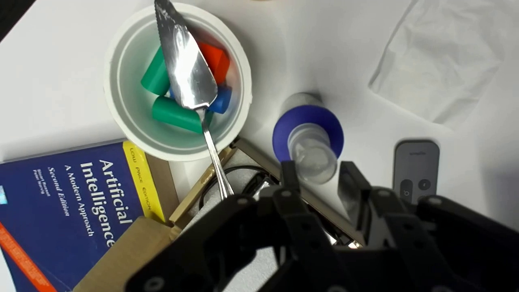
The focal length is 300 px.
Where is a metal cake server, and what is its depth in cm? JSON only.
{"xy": [191, 79], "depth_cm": 29.5}
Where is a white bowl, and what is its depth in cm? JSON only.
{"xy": [173, 144], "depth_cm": 31.9}
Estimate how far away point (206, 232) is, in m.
0.100
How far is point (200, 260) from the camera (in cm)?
8.9
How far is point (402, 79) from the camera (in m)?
0.319
